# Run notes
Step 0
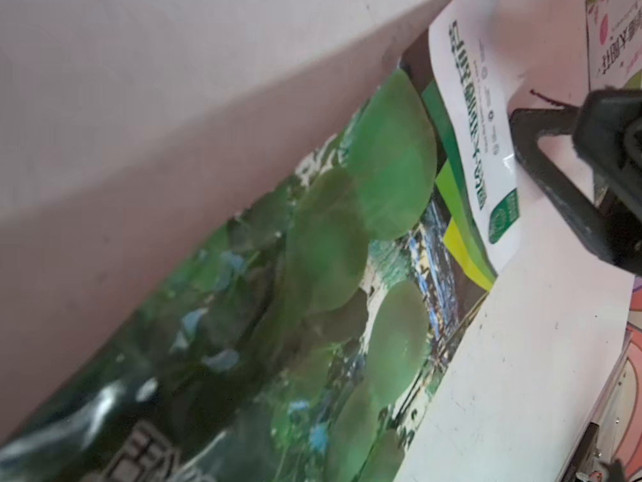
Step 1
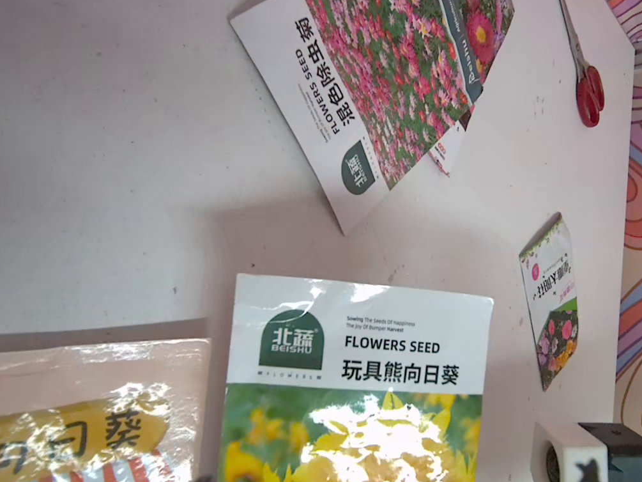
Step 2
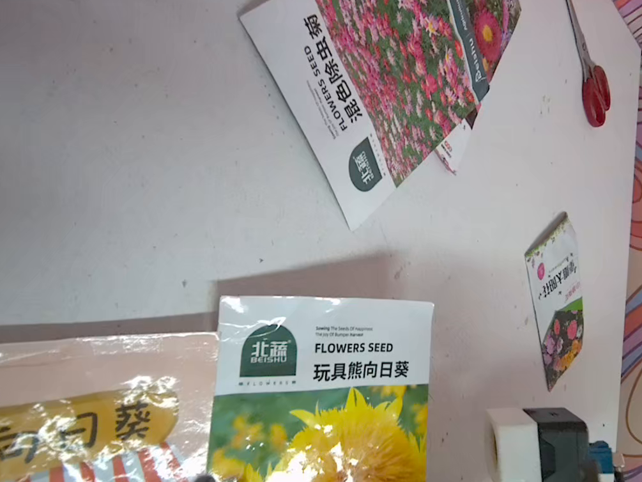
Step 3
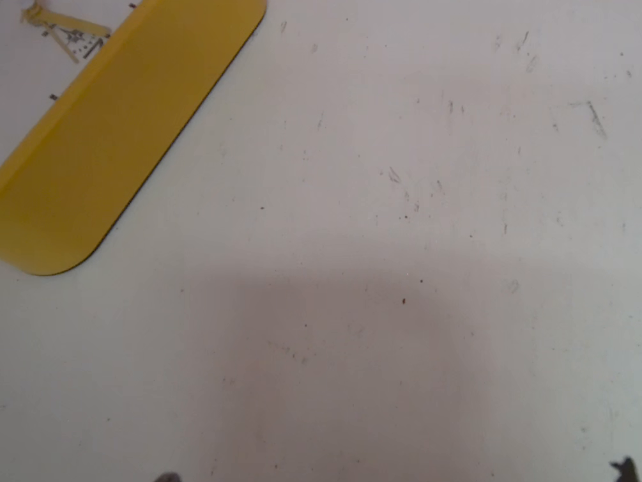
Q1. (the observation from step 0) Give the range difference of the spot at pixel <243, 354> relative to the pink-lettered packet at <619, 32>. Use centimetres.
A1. -15.3 centimeters

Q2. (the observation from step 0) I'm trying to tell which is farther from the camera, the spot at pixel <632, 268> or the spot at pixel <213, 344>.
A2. the spot at pixel <632, 268>

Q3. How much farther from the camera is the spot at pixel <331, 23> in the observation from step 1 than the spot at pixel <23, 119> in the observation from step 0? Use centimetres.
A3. 16.8 centimeters

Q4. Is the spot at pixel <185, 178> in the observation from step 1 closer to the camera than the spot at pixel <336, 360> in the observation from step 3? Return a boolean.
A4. false

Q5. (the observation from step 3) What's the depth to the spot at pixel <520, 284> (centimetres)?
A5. 14.3 centimeters

